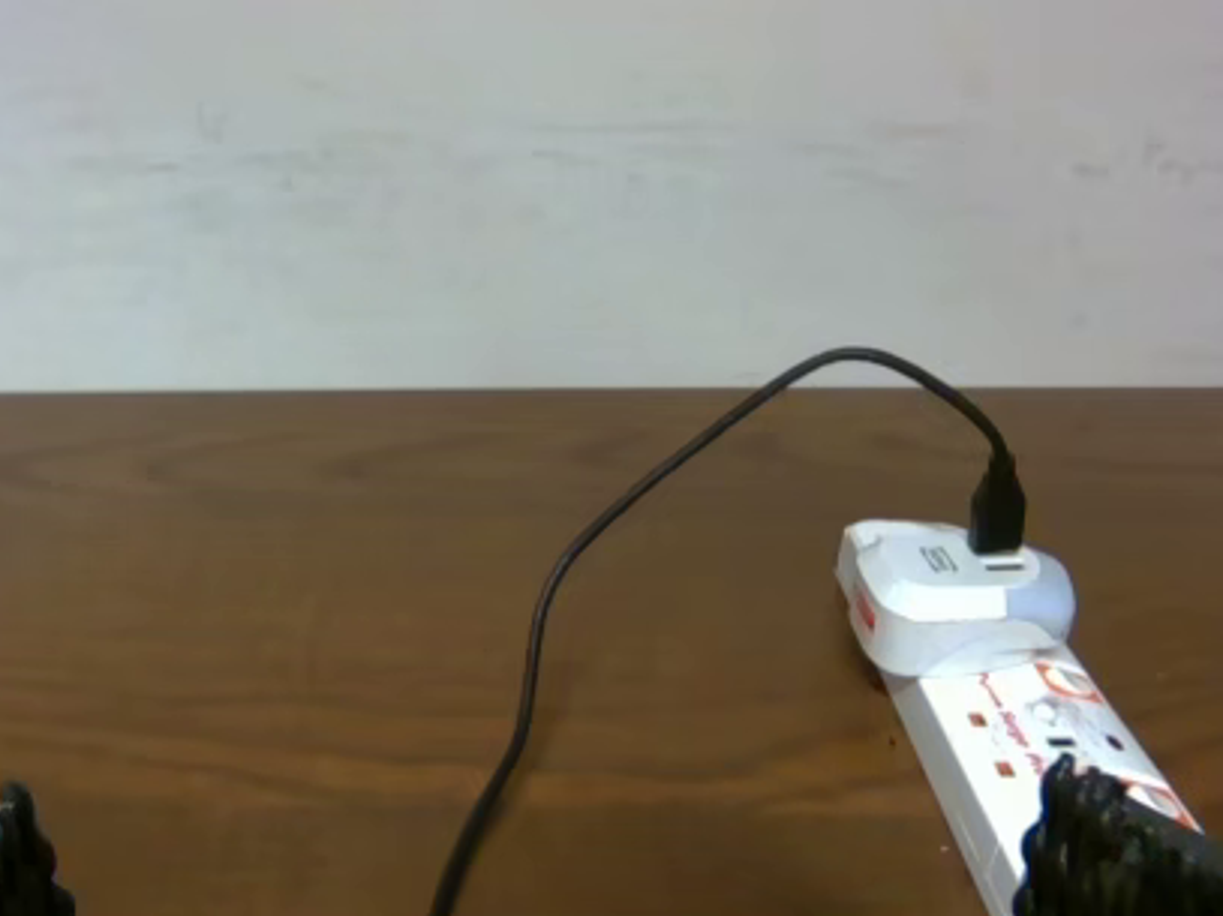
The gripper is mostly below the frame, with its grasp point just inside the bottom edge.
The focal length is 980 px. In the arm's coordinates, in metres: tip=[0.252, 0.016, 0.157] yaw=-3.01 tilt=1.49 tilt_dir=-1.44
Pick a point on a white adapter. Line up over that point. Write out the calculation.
White adapter: at (963, 617)
Spot straight below the gripper: below the image
Error right in the image ≈ 0.138 m
Error up in the image ≈ 0.200 m
Image right, in the arm's axes = (cos(yaw), sin(yaw)) = (cos(-3.01), sin(-3.01)) = (-0.991, -0.131)
Image up, in the arm's axes = (-sin(yaw), cos(yaw)) = (0.131, -0.991)
Move = error right × image right + error up × image up = 0.138 × (-0.991, -0.131) + 0.200 × (0.131, -0.991) = (-0.111, -0.216) m
Target = tip + move = (0.252, 0.016) + (-0.111, -0.216) = (0.141, -0.200) m
Length of the move = √((-0.111)² + (-0.216)²) = 0.243 m
Lined up to begin with (within 0.02 m)? 0.243 ≥ 0.02, so no
